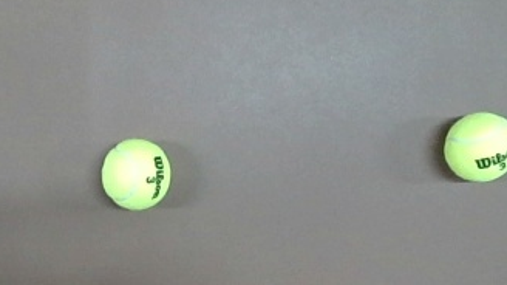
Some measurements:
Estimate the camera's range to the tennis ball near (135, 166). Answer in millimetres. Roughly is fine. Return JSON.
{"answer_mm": 557}

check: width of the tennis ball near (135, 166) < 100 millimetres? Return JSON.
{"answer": true}

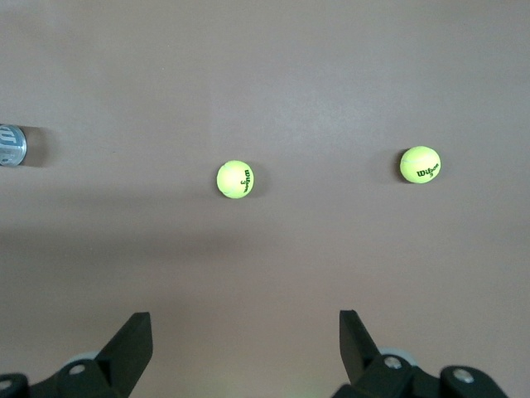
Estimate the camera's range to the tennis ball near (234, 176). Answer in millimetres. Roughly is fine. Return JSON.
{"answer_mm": 557}

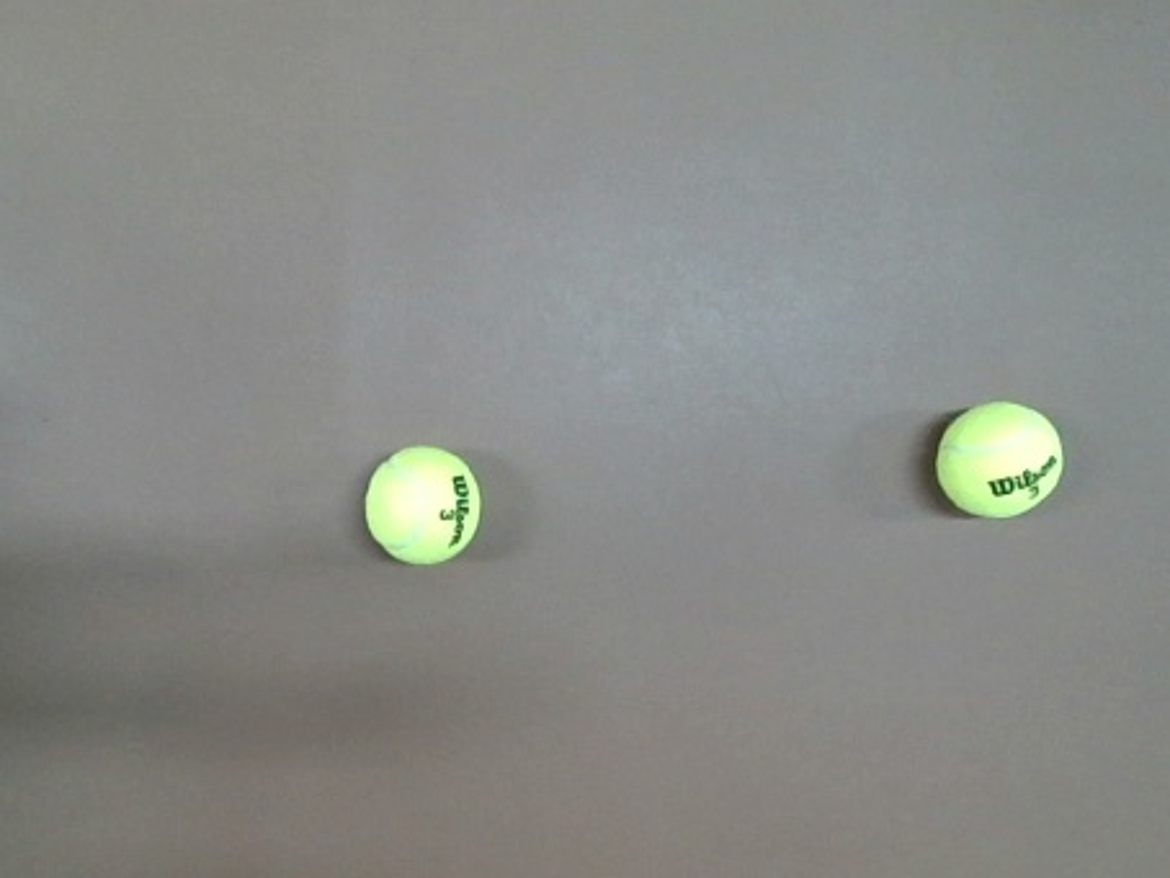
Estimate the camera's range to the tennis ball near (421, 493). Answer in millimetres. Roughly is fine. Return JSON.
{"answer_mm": 556}

